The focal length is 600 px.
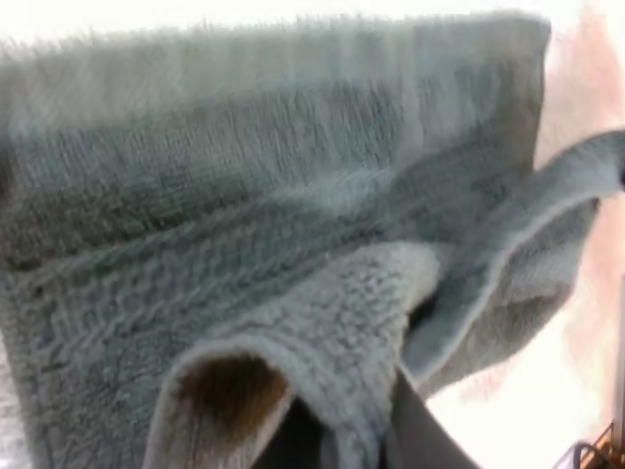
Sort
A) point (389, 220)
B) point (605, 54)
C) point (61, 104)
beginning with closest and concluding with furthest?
point (61, 104) → point (389, 220) → point (605, 54)

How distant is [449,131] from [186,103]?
3.68 inches

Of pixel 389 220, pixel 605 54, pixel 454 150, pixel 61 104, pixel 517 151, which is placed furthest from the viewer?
pixel 605 54

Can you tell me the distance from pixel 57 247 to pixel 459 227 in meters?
0.124

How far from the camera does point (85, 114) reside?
10.2cm

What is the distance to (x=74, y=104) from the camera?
100 mm

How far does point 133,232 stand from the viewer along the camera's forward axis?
11.0 cm

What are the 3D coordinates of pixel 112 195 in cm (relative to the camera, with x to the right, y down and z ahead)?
(-3.5, -0.7, 10.6)

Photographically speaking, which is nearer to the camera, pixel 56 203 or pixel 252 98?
pixel 56 203

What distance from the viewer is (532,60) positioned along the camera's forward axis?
0.735 ft

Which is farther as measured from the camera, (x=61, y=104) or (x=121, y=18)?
(x=121, y=18)

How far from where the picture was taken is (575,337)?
404 mm

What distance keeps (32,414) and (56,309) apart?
1.8 centimetres

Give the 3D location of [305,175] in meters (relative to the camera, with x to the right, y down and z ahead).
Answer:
(-0.002, -0.014, 0.138)

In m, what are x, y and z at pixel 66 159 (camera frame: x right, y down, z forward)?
(-0.040, -0.012, 0.100)

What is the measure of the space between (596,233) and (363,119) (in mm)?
255

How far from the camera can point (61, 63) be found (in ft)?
0.326

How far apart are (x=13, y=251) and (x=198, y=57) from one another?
0.049 meters

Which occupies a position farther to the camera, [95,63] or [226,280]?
[226,280]

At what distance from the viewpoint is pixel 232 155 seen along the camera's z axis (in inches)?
4.84

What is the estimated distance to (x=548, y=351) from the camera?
0.326 metres

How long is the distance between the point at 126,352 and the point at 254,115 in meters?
0.054

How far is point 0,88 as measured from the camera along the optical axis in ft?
0.306
